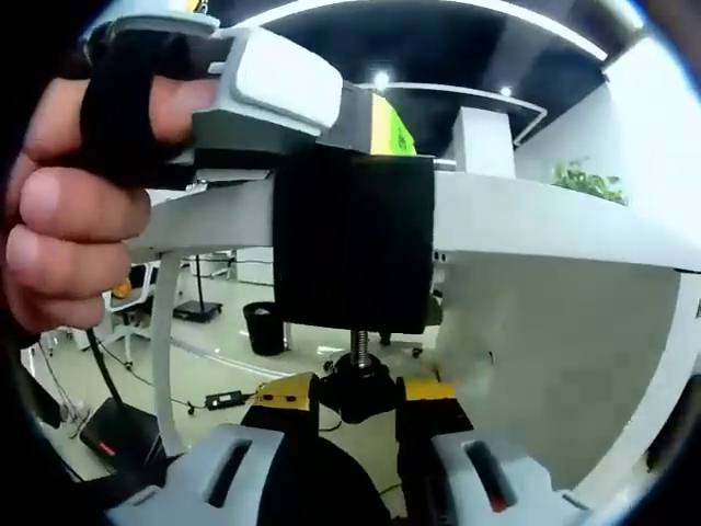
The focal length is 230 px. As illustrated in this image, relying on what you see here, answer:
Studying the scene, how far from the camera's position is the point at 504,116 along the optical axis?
2.382 meters

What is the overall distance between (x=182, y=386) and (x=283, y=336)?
76.2cm

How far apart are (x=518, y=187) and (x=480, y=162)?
3201 mm

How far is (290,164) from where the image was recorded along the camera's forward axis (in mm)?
66

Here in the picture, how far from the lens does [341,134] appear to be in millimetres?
61

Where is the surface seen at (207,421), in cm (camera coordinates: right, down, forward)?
(-65.8, 67.5, 65.1)

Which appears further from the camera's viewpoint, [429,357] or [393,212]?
[429,357]

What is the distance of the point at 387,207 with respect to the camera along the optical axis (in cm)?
6.3

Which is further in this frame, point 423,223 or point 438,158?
point 438,158

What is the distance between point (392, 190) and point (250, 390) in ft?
4.123

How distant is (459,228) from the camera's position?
62 mm

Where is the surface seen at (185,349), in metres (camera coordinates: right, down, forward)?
(-1.241, 0.602, 1.205)

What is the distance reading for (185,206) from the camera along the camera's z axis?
3.05 inches

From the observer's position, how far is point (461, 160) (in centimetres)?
282.6

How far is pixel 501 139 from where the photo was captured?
2.443 m

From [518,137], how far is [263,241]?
15.387 feet

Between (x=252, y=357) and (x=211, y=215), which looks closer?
(x=211, y=215)

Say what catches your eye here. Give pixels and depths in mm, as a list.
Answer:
- screw [358, 346]: 95 mm
- white desk [548, 220]: 54 mm
- black clamp [351, 242]: 66 mm
- black knob [356, 390]: 91 mm
